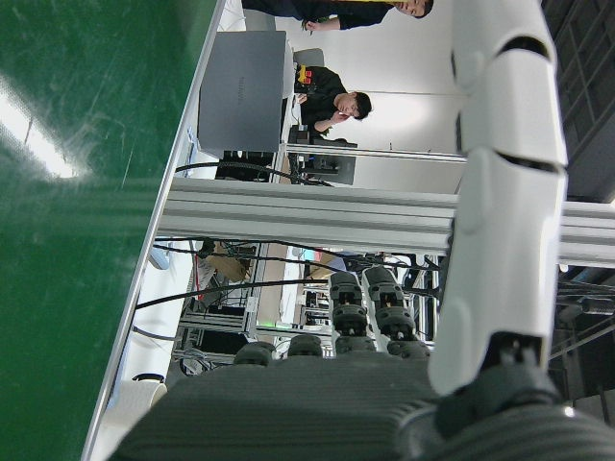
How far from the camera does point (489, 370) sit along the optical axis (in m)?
0.067

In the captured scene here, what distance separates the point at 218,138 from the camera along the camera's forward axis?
1.218m

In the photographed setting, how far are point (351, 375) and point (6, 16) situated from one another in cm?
18.6

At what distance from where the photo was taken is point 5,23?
16.9 cm

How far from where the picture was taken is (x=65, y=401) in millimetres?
222

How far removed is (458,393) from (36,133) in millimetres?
198

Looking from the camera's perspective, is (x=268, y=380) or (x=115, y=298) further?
(x=115, y=298)

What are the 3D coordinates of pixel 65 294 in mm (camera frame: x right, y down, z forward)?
(-118, 30, 217)

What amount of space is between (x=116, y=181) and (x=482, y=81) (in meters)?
0.230

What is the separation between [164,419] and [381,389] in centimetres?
3.9

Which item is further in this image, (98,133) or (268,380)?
(98,133)

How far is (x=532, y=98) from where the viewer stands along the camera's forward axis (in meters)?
0.076

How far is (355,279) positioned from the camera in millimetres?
239

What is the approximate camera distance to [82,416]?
23.8 centimetres

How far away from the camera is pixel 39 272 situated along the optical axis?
7.78 inches

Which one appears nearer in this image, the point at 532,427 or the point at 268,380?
the point at 532,427

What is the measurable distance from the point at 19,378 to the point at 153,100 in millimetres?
191

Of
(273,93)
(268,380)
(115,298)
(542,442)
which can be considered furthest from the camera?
(273,93)

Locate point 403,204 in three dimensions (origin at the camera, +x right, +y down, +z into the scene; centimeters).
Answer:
(9.7, -3.1, 46.0)

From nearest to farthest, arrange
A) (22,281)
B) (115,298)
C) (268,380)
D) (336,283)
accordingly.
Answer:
(268,380)
(22,281)
(336,283)
(115,298)

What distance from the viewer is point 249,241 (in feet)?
1.558

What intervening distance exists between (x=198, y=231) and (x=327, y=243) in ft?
0.444

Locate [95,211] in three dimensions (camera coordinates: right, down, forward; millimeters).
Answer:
(-115, -12, 240)
